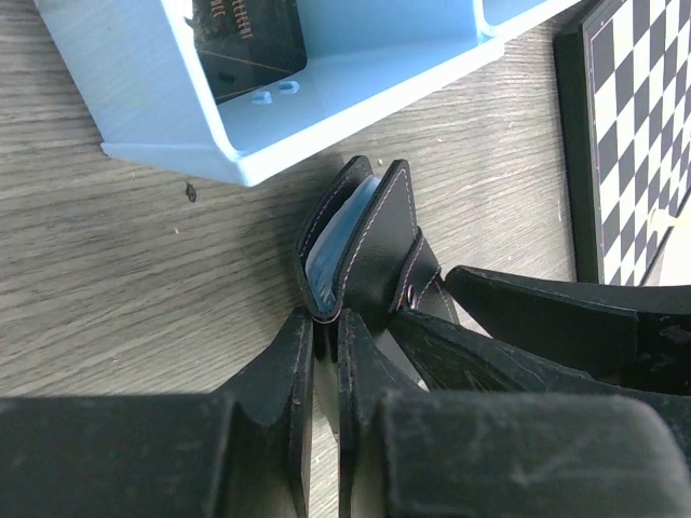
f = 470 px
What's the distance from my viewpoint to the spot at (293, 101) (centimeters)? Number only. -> 10.0
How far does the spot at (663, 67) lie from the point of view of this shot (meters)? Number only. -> 0.397
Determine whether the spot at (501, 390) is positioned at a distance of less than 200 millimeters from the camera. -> Yes
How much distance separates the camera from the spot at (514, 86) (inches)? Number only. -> 10.7
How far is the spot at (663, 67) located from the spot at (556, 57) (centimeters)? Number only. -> 17.1
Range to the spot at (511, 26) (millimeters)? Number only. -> 114
